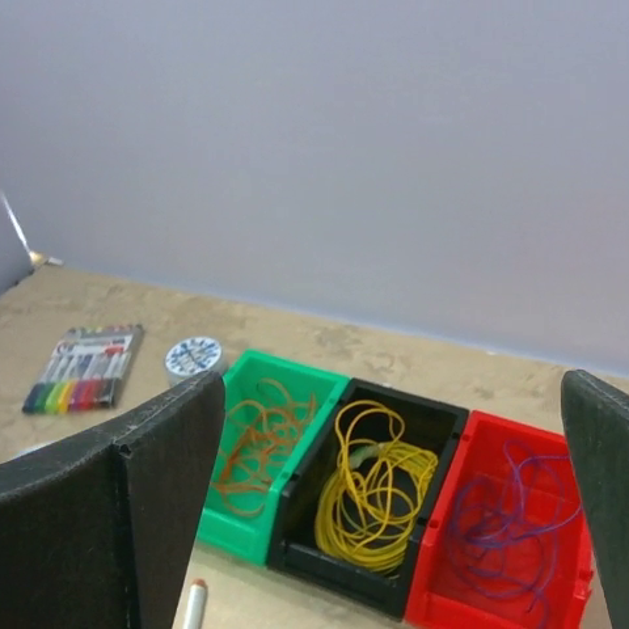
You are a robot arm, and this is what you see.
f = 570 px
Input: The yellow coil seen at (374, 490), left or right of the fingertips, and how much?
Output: 19 mm to the left
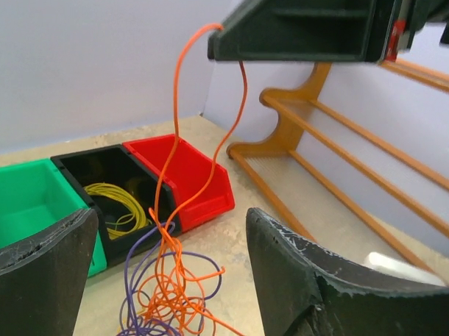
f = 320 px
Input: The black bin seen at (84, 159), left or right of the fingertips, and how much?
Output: 151 mm to the left
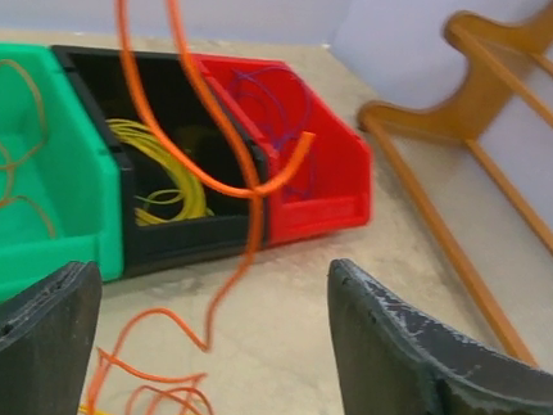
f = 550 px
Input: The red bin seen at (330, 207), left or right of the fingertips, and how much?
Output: 83 mm to the right
